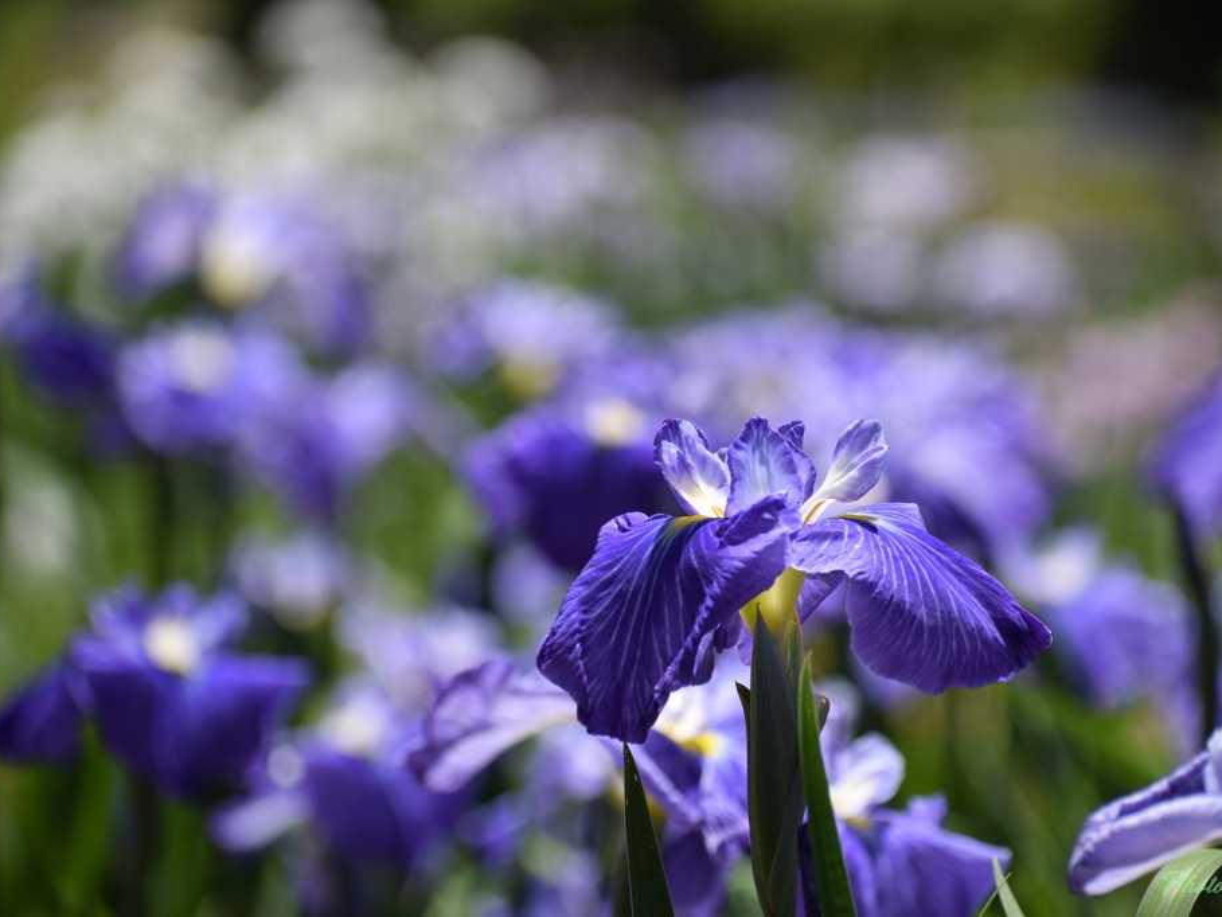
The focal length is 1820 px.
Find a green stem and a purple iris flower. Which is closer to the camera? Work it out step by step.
Green stem: pixel (1205, 624), depth ≈ 73.3 cm
Purple iris flower: pixel (761, 550), depth ≈ 50.6 cm
Comparison: 50.6 < 73.3
Answer: purple iris flower
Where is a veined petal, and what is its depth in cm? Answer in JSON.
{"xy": [920, 603], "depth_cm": 52.0}
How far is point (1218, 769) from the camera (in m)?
0.559
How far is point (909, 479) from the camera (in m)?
0.911
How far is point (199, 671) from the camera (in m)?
0.740
